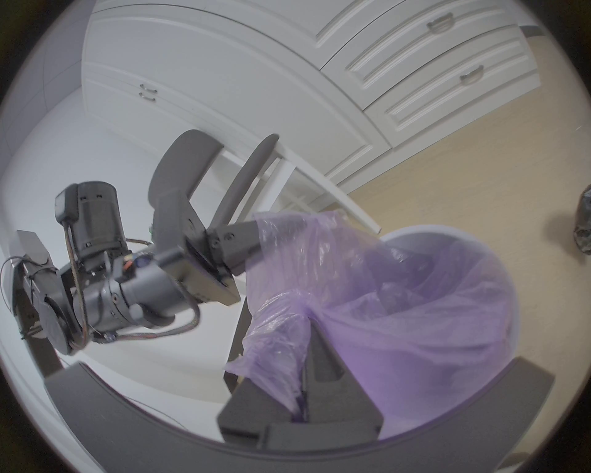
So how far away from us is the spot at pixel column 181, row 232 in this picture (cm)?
Depth: 6.3 cm.
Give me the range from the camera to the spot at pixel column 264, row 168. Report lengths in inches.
Maybe 13.4 in.
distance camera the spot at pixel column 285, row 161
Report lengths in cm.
Approximately 34.8 cm.
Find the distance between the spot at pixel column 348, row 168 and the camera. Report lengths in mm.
615 mm or so.
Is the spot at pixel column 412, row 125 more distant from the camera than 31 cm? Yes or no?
Yes.
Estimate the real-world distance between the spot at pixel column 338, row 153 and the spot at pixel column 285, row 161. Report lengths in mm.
~326 mm
